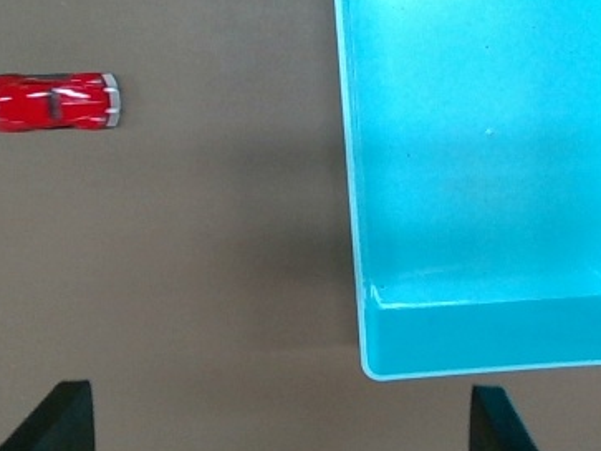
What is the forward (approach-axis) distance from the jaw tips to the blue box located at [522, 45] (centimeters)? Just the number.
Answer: 36.8
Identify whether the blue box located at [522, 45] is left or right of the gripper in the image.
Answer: right
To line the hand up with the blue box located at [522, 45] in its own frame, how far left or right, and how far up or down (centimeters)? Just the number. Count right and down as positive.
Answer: (16.9, -11.7)
